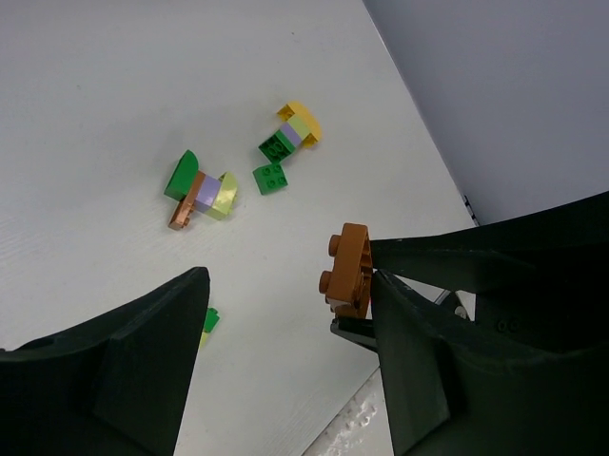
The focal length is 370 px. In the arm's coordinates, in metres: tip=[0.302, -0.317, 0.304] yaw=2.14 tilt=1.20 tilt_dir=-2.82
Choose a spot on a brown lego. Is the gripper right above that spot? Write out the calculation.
Brown lego: at (345, 285)
Going straight down, the gripper lands at: (148, 305)
Offset right in the image ≈ 0.013 m
Offset up in the image ≈ -0.004 m
Image right, in the arm's axes = (cos(yaw), sin(yaw)) = (cos(2.14), sin(2.14)) = (-0.539, 0.842)
Image up, in the arm's axes = (-sin(yaw), cos(yaw)) = (-0.842, -0.539)
Move = offset right × image right + offset up × image up = 0.013 × (-0.539, 0.842) + (-0.004) × (-0.842, -0.539) = (-0.004, 0.013) m
New position = tip + move = (0.302, -0.317) + (-0.004, 0.013) = (0.298, -0.304) m
Length of the move = √((-0.004)² + 0.013²) = 0.014 m
Lined up (within 0.02 m)? 0.014 < 0.02, so yes
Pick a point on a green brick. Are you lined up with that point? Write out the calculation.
Green brick: at (269, 176)
Going straight down, the gripper lands at: (148, 305)
Offset right in the image ≈ 0.120 m
Offset up in the image ≈ 0.160 m
Image right, in the arm's axes = (cos(yaw), sin(yaw)) = (cos(2.14), sin(2.14)) = (-0.539, 0.842)
Image up, in the arm's axes = (-sin(yaw), cos(yaw)) = (-0.842, -0.539)
Move = offset right × image right + offset up × image up = 0.120 × (-0.539, 0.842) + 0.160 × (-0.842, -0.539) = (-0.199, 0.015) m
New position = tip + move = (0.302, -0.317) + (-0.199, 0.015) = (0.103, -0.302) m
Length of the move = √((-0.199)² + 0.015²) = 0.200 m
Lined up (within 0.02 m)? 0.200 ≥ 0.02, so no
